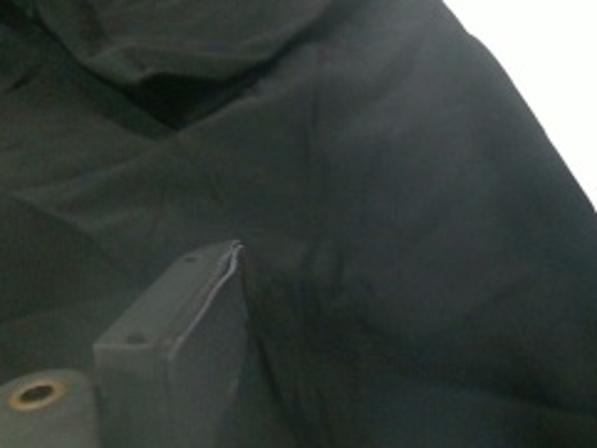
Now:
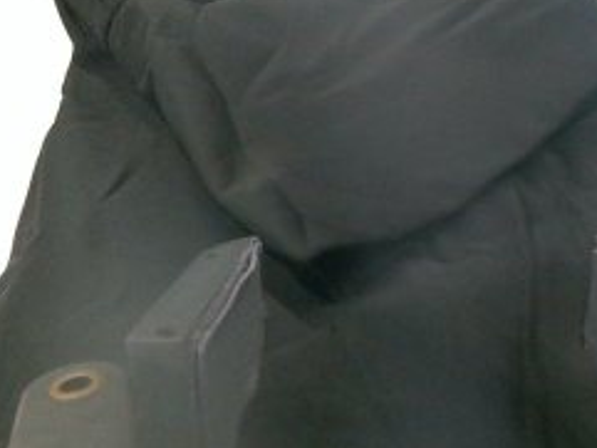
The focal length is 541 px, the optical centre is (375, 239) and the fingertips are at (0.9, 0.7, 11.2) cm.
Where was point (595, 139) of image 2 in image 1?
[379, 10]
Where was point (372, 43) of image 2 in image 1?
out of view
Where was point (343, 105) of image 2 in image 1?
[188, 7]
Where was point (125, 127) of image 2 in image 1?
[20, 54]
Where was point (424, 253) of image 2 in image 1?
[253, 95]
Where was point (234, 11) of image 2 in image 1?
out of view
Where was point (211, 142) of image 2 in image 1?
[80, 32]
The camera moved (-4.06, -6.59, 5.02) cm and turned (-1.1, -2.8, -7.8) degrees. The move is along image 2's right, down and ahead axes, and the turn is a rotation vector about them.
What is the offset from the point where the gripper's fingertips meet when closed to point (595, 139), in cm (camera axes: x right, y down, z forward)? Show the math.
Match in image 1: (379, 10)
Lens distortion: small
With the camera's turn undone = (379, 10) rotated by (1.1, 2.8, 7.8) degrees = (438, 1)
Shift in x = 438 − 595 = -157 px
Pixels from centre = 438 − 375 = 63 px
Depth = (focal length × move right − pixels from centre × move ahead) ÷ shift = (541 × (-4.06) − 63 × 5.02) ÷ (-157) = (-2196.46 − 316.26) ÷ (-157) = -2512.72 ÷ (-157) = 16.0 cm
Right of the camera = (x − centre x) × depth ÷ focal length = (595 − 375) × 16.0 ÷ 541 = 6.5 cm
Down from the camera = (y − centre y) × depth ÷ focal length = (139 − 239) × 16.0 ÷ 541 = -3.0 cm
From the fingertips = (right, down, depth) − fingertips = (6.5, -3.0, 16.0) − (0.9, 0.7, 11.2) = (5.6, -3.7, 4.8) cm
Would the fingertips close on that exact spot? no
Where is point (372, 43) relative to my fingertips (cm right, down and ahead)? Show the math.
Match in image 1: out of view, so can't triangulate
Depth ≈ 18.8 cm
Right of the camera = (x − centre x) × depth ÷ focal length = (372 − 375) × 18.8 ÷ 541 = -0.1 cm
Down from the camera = (y − centre y) × depth ÷ focal length = (43 − 239) × 18.8 ÷ 541 = -6.8 cm
From the fingertips = (right, down, depth) − fingertips = (-0.1, -6.8, 18.8) − (0.9, 0.7, 11.2) = (-1.0, -7.5, 7.6) cm
Would the fingertips close on that exact spot? no
